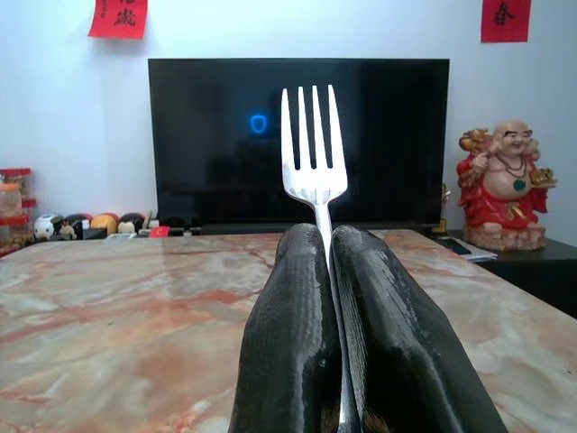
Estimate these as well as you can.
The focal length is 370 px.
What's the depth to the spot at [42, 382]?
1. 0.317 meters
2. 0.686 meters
1
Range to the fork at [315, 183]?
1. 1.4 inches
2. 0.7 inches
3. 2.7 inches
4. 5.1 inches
4
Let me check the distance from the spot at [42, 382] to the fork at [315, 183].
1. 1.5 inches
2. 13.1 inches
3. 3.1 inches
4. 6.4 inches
2
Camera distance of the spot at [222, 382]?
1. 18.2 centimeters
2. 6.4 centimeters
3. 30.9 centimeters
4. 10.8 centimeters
3
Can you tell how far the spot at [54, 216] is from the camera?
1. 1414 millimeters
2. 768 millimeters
1
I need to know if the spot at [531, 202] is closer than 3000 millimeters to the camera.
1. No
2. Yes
2
